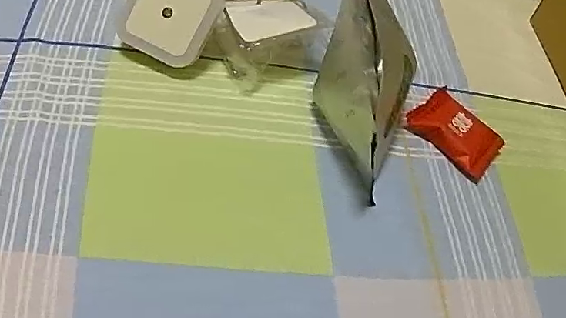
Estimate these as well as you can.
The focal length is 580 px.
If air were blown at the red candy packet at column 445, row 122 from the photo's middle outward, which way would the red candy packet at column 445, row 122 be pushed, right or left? right
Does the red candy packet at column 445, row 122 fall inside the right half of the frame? yes
